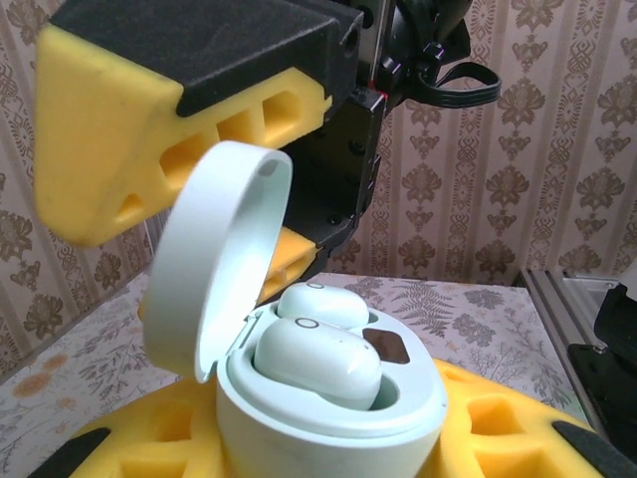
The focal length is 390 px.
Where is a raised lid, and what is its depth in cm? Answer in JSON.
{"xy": [214, 258], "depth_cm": 5.0}
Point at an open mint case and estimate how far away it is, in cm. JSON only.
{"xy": [329, 408], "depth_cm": 5.2}
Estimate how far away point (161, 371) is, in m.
0.506
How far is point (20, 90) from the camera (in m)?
0.537
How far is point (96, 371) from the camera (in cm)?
50.9
